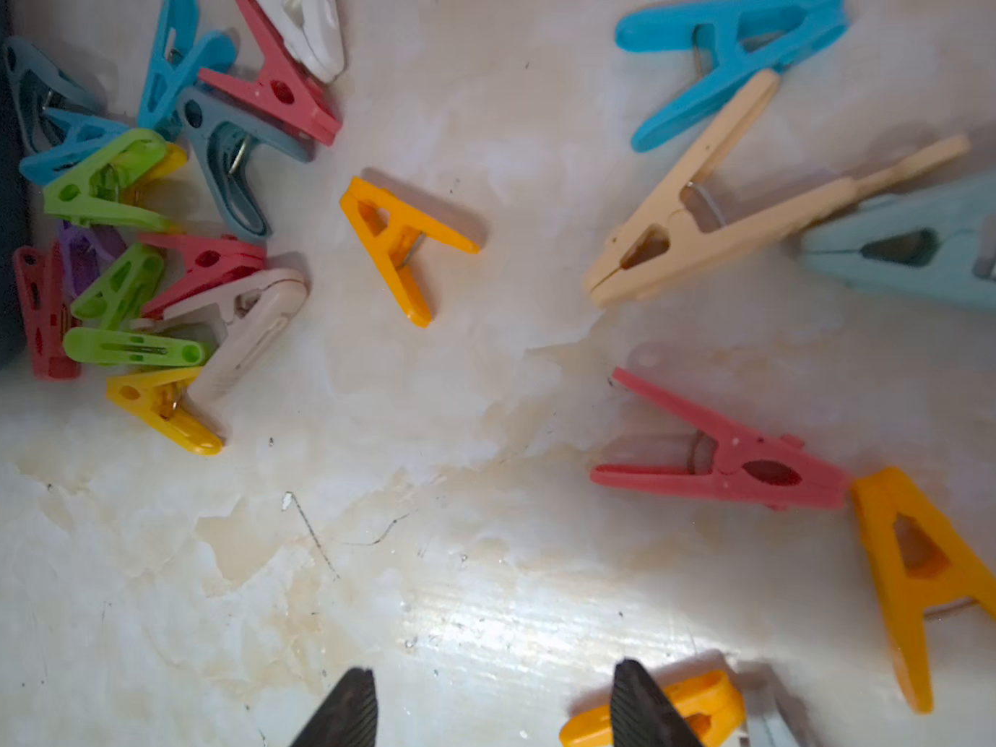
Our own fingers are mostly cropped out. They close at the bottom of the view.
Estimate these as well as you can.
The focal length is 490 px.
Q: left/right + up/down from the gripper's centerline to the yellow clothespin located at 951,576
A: Right: 99 millimeters, then up: 13 millimeters
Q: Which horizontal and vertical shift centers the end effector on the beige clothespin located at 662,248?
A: Right: 42 millimeters, then up: 70 millimeters
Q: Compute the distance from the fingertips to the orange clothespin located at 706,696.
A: ~66 millimeters
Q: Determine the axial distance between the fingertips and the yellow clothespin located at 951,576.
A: ~19 millimeters
